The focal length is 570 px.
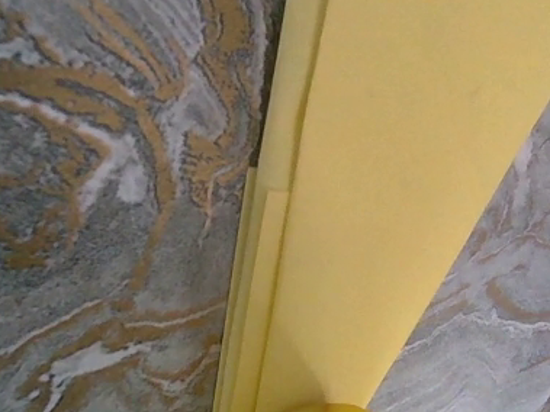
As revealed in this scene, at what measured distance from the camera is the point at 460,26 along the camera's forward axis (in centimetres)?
8.8

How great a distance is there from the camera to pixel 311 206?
3.11 inches

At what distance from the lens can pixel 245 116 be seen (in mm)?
73

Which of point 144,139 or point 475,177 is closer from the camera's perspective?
point 144,139

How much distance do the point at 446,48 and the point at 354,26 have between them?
19mm

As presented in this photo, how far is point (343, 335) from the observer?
0.087 metres

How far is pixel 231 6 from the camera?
6.9 cm

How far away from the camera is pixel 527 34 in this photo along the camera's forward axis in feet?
0.320

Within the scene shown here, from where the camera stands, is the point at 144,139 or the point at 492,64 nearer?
the point at 144,139

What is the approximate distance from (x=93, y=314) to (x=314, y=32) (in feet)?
0.146

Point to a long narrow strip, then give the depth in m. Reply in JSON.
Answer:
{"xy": [423, 137], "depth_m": 0.088}

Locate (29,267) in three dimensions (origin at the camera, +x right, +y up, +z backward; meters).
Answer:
(-0.026, -0.007, -0.063)

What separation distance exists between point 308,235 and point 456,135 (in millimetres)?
32

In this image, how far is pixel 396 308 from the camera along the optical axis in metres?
0.093

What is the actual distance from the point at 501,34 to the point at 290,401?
69mm

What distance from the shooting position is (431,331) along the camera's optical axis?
0.104 meters

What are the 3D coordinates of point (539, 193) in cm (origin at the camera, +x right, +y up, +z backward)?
(5.5, 0.3, -11.4)
